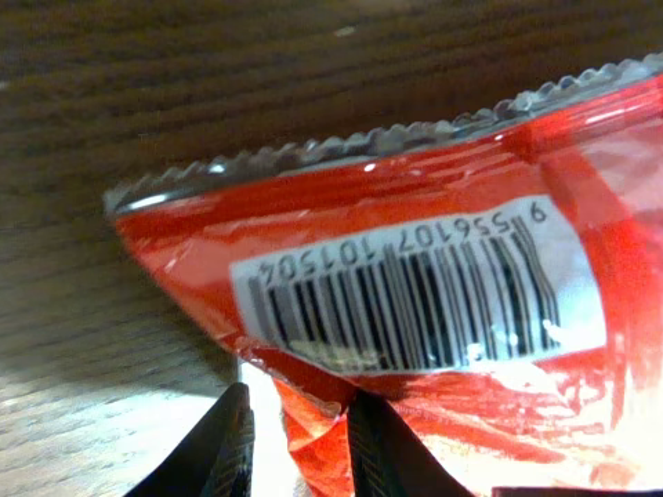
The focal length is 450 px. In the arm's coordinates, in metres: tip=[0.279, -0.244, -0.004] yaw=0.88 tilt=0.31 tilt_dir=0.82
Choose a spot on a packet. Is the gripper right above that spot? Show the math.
Packet: pixel (468, 267)
Where the gripper would land: (291, 407)
Offset right in the image ≈ 0.024 m
Offset up in the image ≈ 0.039 m
Image right, in the arm's axes = (cos(yaw), sin(yaw)) = (cos(0.88), sin(0.88)) = (0.637, 0.771)
Image up, in the arm's axes = (-sin(yaw), cos(yaw)) = (-0.771, 0.637)
Move = offset right * image right + offset up * image up = 0.024 * (0.637, 0.771) + 0.039 * (-0.771, 0.637) = (-0.015, 0.043) m
New position = tip + move = (0.279, -0.244) + (-0.015, 0.043) = (0.264, -0.201) m
Distance to move = sqrt((-0.015)^2 + 0.043^2) = 0.046 m
Lined up (within 0.02 m)? 0.046 >= 0.02, so no
